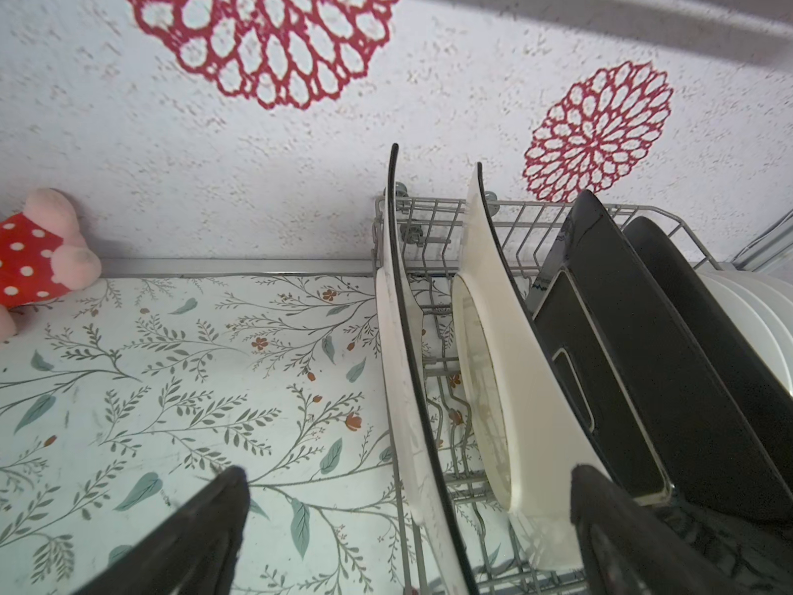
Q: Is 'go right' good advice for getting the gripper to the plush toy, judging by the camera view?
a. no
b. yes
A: a
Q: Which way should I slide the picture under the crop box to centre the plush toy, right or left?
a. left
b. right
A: b
